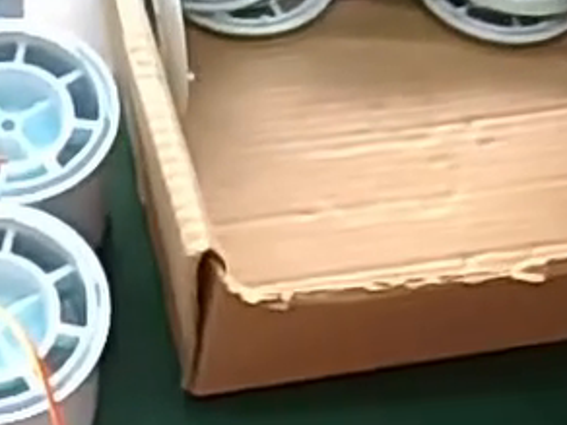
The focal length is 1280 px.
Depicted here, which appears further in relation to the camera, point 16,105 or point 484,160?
point 484,160

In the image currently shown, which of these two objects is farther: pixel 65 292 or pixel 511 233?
pixel 511 233

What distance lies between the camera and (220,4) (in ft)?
1.296

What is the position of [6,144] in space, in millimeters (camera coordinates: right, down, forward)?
(-70, -17, 322)

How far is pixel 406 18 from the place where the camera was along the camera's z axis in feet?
1.343

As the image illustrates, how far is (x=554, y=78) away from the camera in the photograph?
1.323 feet

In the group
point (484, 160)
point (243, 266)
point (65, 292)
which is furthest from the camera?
point (484, 160)

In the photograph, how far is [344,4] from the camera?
408 mm

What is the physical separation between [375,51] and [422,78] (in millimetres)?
17

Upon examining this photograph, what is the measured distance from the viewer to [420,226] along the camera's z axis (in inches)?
14.58

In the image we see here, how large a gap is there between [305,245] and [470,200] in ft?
0.171

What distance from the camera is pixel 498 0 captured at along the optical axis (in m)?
0.406

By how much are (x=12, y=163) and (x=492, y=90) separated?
157 mm

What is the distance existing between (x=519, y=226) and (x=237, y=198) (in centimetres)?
8.1

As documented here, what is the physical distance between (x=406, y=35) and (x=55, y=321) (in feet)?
0.541

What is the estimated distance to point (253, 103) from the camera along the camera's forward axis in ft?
1.259

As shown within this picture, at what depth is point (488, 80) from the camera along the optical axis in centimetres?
40.0

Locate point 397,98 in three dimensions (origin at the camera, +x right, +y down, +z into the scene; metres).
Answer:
(0.034, -0.035, 0.392)

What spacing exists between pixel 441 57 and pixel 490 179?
0.151ft

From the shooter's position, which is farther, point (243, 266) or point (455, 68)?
point (455, 68)

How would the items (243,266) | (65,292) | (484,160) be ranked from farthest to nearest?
(484,160)
(243,266)
(65,292)

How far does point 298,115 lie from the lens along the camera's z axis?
1.261 feet

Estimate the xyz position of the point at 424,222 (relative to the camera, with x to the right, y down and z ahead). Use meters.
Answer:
(0.040, 0.003, 0.371)
